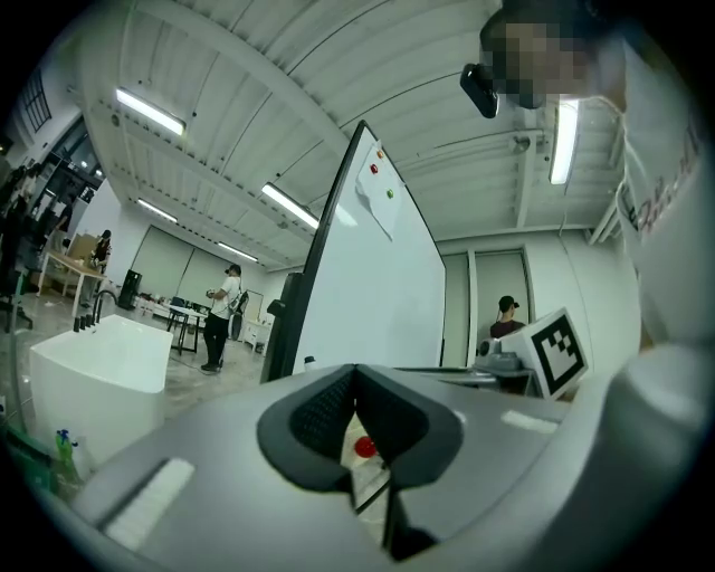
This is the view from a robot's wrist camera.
The camera sees the point at (230,244) at a depth of 3.90 m.
Between the point at (282,137) and the point at (493,315), the one that comes first in depth is the point at (282,137).
The segment joining the point at (429,211) and the point at (398,132) has a length of 1.16 m.
The point at (248,171) and the point at (398,132) differ in depth, and the closer of them is the point at (398,132).
In this photo, of the point at (311,298) and the point at (429,211), the more distant one is the point at (429,211).
